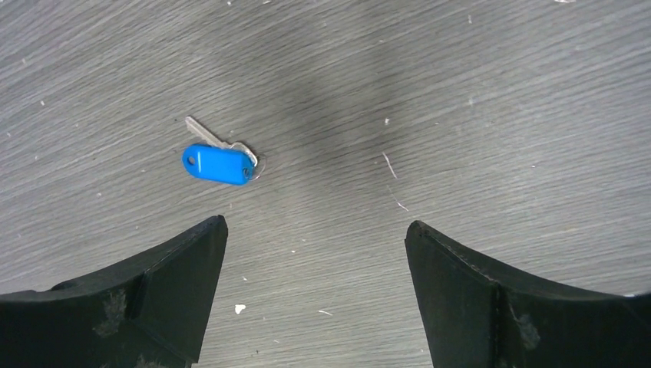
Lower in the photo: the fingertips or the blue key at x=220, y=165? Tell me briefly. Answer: The fingertips are lower in the photo.
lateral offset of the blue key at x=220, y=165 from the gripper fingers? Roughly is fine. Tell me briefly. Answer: 0.06 m left, more or less.
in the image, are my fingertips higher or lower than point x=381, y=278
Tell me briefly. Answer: In the image, the fingertips appear higher than point x=381, y=278.
